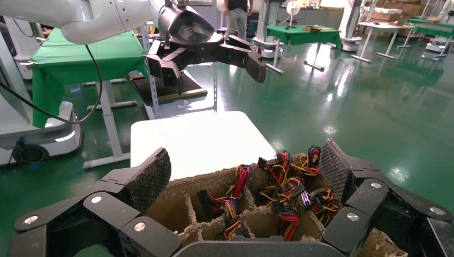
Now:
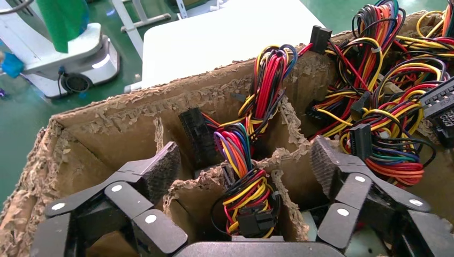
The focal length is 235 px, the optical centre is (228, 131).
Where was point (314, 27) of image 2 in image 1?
[259, 158]
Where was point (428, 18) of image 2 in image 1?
[304, 157]
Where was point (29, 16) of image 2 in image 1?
[8, 91]
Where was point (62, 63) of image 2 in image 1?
[24, 134]
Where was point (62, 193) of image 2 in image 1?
hidden
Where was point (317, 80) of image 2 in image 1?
[260, 179]
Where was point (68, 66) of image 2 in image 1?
[29, 138]
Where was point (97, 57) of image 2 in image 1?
[63, 132]
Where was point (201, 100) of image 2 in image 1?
[207, 186]
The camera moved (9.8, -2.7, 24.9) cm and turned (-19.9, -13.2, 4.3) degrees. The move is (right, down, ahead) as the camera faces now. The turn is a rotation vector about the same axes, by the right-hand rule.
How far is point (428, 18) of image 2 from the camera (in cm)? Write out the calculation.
Match in image 1: (304, 157)
Lens distortion: small
Corrected for the turn = (304, 157) rotated by (19.9, 13.2, -4.3) degrees = (372, 63)
Parallax in x = 372 - 428 = -56 px
Pixels from centre = 372 - 228 = 144 px
Depth = (focal length * move right - pixels from centre * move ahead) / parallax = (235 * 9.8 - 144 * 24.9) / (-56) = (2303 - 3585.6) / (-56) = -1282.6 / (-56) = 22.9 cm
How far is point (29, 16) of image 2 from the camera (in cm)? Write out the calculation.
Match in image 1: (8, 91)
Lens distortion: small
Corrected for the turn = (8, 91) rotated by (19.9, 13.2, -4.3) degrees = (72, 28)
Parallax in x = 72 - 29 = 43 px
Pixels from centre = 72 - 228 = -156 px
Depth = (focal length * move right - pixels from centre * move ahead) / parallax = (235 * 9.8 - (-156) * 24.9) / 43 = (2303 - (-3884.4)) / 43 = 6187.4 / 43 = 143.9 cm
